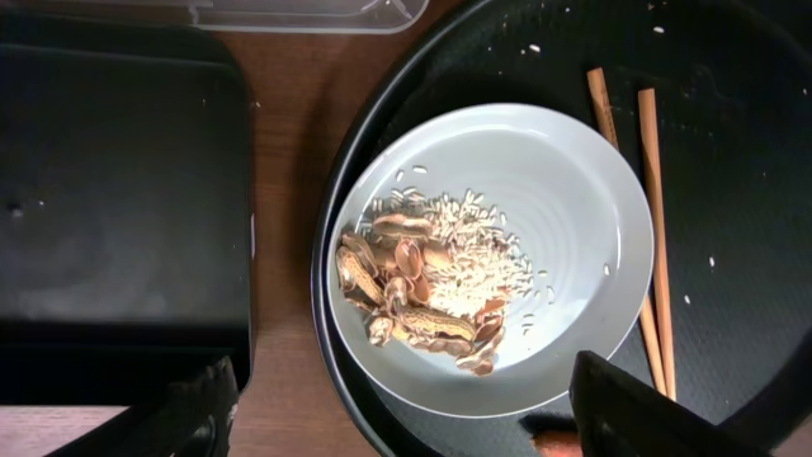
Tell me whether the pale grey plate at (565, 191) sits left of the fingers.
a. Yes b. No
b. No
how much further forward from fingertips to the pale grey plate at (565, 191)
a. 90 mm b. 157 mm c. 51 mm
b. 157 mm
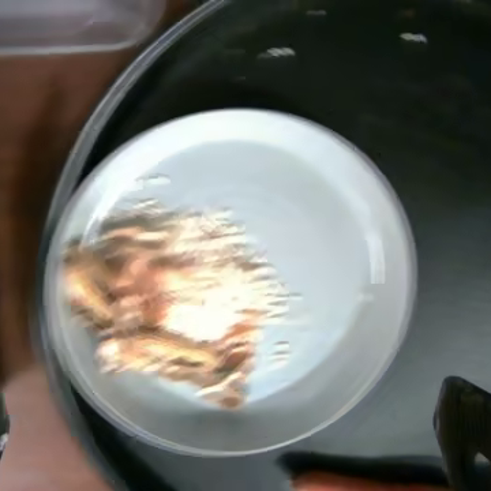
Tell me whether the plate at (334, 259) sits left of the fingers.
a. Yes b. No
b. No
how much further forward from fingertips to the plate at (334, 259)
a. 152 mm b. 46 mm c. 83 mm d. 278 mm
a. 152 mm
